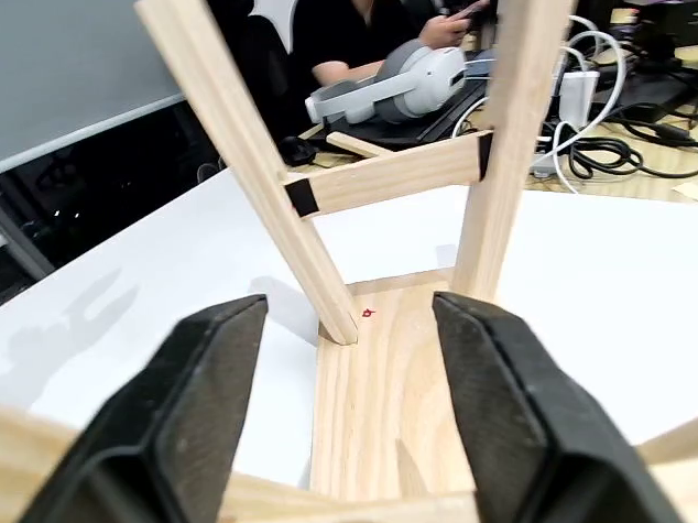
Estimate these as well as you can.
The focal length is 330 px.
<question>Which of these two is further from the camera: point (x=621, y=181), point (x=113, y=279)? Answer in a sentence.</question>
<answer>It would be point (x=113, y=279).</answer>
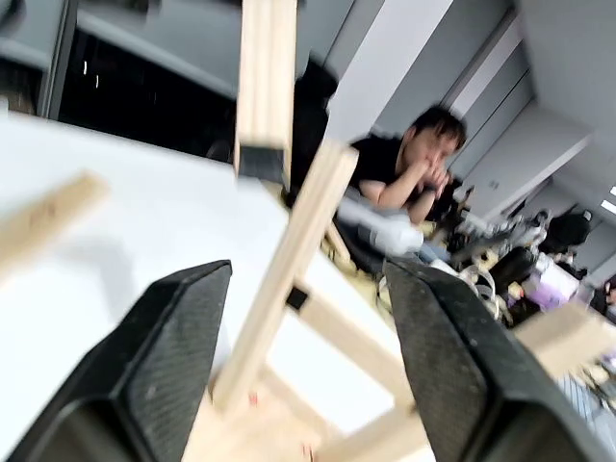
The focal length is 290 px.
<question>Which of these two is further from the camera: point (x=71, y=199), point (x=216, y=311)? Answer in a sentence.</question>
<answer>It would be point (x=71, y=199).</answer>
